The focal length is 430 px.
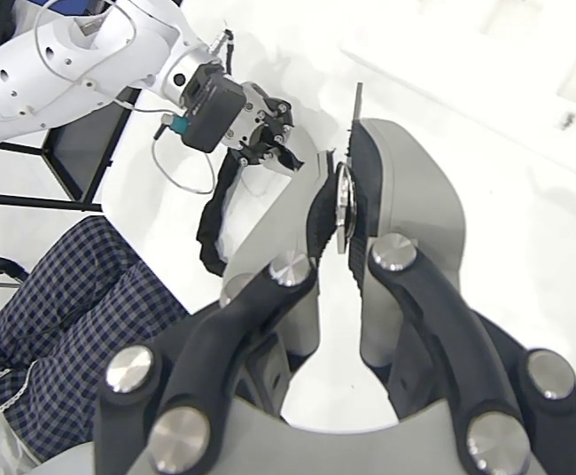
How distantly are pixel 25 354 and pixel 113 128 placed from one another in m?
0.556

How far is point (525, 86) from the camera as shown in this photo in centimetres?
33.5

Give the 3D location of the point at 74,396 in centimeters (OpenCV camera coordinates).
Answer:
(-39.2, 28.7, 90.6)

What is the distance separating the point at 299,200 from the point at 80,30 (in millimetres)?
457

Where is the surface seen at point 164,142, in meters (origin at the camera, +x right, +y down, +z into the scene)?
(-0.200, -0.153, 0.695)

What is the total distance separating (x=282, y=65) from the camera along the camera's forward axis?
0.551 meters

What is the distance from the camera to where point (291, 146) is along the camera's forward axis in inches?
18.61

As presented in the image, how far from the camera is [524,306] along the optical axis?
0.371m

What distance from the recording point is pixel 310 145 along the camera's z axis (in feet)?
1.598

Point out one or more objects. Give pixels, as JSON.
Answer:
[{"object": "thin key blade", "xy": [357, 104]}]

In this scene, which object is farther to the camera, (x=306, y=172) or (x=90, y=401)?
(x=90, y=401)

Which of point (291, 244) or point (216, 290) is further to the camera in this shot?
point (216, 290)

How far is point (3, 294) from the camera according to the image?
220.2cm

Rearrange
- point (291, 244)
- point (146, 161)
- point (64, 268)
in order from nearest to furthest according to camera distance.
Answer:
point (291, 244), point (146, 161), point (64, 268)

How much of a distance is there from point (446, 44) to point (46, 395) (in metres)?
0.941

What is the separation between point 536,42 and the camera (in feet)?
1.078

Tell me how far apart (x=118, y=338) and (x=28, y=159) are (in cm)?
189.8

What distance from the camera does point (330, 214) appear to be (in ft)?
0.378
